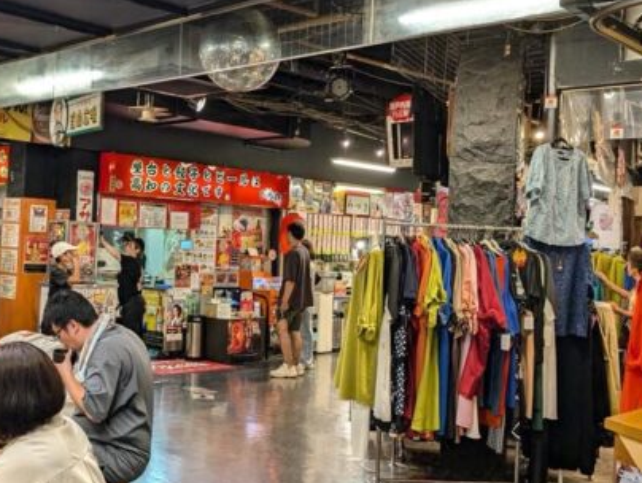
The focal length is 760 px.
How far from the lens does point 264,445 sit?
269 inches

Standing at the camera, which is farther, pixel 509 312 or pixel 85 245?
pixel 85 245

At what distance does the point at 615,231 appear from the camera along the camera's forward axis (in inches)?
376

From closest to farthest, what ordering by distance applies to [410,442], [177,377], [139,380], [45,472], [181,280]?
[45,472] < [139,380] < [410,442] < [177,377] < [181,280]

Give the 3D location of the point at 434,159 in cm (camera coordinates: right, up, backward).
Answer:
(121, 89, -848)

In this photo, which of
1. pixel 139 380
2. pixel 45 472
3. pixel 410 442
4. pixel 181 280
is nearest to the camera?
pixel 45 472

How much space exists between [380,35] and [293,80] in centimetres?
531

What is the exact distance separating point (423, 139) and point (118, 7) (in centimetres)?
380

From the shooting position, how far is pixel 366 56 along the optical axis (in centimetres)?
875

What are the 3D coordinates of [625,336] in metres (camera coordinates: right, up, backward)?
(2.91, -0.91, -7.84)

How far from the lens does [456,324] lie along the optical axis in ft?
17.2

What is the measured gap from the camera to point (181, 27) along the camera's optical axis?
6.07m

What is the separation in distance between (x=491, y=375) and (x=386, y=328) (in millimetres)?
777

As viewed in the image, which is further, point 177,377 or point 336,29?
point 177,377

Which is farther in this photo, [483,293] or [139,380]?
[483,293]

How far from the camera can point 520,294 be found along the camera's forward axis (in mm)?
5373

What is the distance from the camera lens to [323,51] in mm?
5303

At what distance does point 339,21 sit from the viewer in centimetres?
515

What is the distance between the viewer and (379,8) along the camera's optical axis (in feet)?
16.2

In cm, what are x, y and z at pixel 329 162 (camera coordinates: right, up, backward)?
(14, 150, -1458)

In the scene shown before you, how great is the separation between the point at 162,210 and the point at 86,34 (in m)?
5.44

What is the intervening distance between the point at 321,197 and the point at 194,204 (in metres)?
3.15

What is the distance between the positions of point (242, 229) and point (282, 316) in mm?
3030
